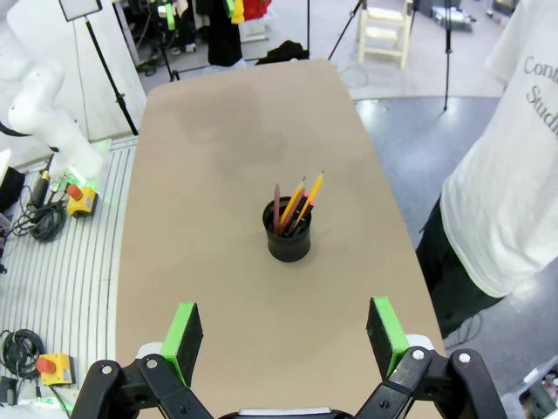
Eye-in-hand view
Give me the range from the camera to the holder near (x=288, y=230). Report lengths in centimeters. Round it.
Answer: 57
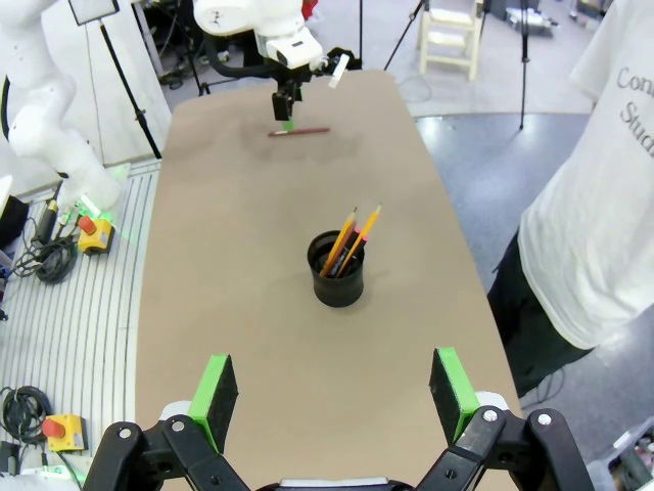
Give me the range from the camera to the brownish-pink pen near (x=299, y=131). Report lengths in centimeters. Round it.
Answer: 82
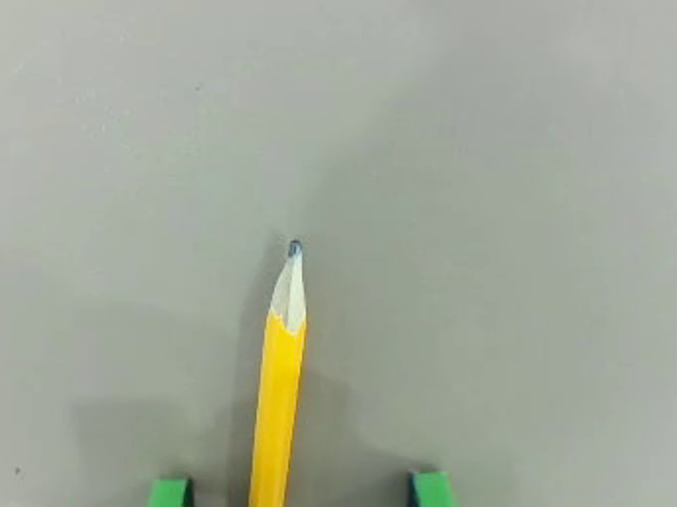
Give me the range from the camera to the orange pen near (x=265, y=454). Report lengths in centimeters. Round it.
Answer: 14
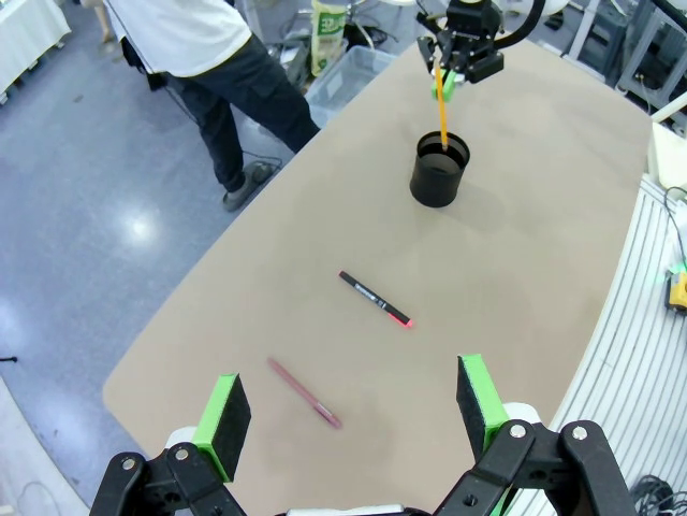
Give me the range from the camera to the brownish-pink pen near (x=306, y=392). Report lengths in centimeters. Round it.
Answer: 53
